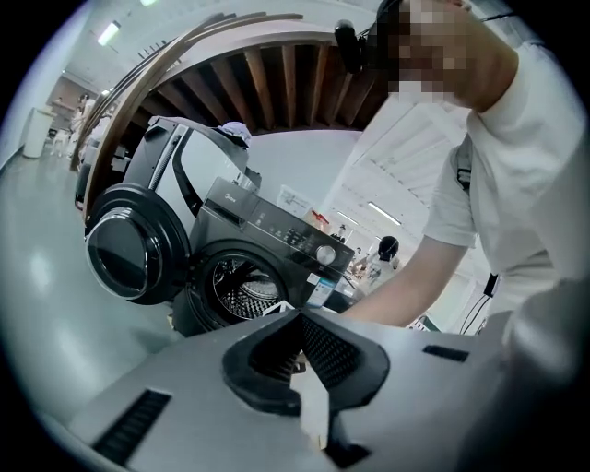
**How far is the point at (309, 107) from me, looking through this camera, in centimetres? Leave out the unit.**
130

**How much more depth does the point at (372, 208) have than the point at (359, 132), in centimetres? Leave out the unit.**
210

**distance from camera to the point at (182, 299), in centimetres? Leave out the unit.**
51

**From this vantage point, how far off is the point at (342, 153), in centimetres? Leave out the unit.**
181

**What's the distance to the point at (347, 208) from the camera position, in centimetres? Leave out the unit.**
468

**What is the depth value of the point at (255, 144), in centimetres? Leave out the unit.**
175

